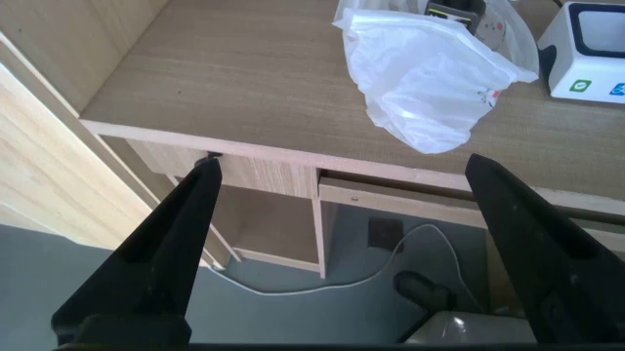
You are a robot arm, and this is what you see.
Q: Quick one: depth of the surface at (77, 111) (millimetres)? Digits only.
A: 398
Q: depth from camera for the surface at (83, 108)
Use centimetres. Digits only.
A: 40.6
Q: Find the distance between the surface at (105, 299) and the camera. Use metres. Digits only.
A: 0.071
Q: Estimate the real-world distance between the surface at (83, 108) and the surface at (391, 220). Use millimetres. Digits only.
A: 855
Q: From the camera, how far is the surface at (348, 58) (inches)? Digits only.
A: 14.0
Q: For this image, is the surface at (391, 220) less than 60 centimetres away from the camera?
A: no
